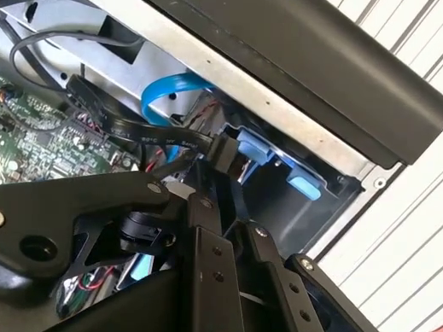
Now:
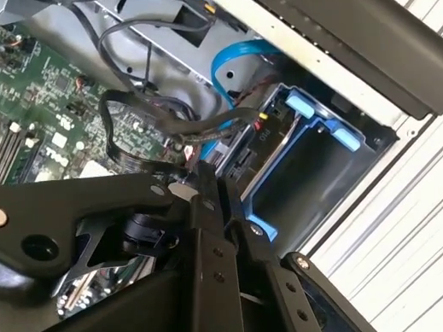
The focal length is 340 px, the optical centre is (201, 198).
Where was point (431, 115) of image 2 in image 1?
[401, 164]
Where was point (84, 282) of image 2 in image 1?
hidden
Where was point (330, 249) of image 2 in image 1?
hidden
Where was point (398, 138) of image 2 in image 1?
[363, 189]
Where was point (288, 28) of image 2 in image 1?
[228, 63]
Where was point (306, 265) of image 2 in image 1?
on the gripper
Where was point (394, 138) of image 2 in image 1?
[360, 189]
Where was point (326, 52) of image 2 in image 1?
[277, 93]
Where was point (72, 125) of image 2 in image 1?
[1, 142]
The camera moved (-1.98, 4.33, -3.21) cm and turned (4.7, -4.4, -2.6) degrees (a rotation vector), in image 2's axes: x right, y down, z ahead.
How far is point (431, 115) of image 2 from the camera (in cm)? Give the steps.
In image 1: (401, 164)
Lens distortion: small
Corrected for the turn = (401, 164) rotated by (-4.7, 4.4, 2.6) degrees = (438, 201)
Parallax in y = 201 - 115 = 86 px
Pixels from centre = 201 - 198 = 3 px
Depth = (focal length * move down - pixels from centre * move ahead) / parallax = (340 * 4.33 - 3 * (-3.21)) / 86 = (1472.2 - (-9.63)) / 86 = 1481.83 / 86 = 17.2 cm
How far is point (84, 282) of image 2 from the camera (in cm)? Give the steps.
In image 1: hidden, so can't triangulate
Depth by eye ≈ 39.8 cm
